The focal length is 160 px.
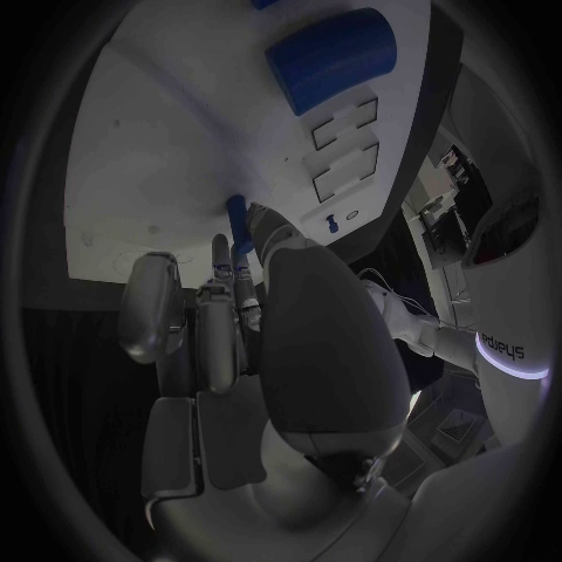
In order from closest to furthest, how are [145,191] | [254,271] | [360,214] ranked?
[145,191] → [360,214] → [254,271]

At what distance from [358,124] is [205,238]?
16.3 cm

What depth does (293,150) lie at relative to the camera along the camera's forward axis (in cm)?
11.0

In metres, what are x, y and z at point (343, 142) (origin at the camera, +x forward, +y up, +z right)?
(0.100, 0.087, 0.052)

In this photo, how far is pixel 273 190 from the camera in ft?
0.471

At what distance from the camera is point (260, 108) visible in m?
0.073

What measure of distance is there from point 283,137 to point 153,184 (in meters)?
0.093

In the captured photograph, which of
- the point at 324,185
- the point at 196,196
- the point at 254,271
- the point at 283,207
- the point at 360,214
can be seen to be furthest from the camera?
the point at 254,271

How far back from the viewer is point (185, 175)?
82mm

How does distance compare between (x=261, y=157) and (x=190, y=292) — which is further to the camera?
(x=190, y=292)

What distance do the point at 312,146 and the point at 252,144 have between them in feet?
0.169

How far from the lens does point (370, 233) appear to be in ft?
1.292

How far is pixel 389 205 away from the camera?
0.269 meters

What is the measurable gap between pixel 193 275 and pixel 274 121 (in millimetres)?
212

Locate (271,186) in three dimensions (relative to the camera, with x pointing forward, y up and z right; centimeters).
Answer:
(13.9, 7.1, -0.6)

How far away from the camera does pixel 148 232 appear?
104 mm

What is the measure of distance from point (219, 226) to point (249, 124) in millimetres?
83

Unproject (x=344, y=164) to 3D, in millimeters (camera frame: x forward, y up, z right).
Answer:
(117, 82, 59)

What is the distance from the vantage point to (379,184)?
7.29 inches

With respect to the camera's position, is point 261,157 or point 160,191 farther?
point 261,157

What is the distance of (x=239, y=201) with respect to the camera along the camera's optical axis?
0.385 feet

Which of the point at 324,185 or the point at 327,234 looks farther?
the point at 327,234

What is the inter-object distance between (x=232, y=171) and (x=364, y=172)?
0.124 m
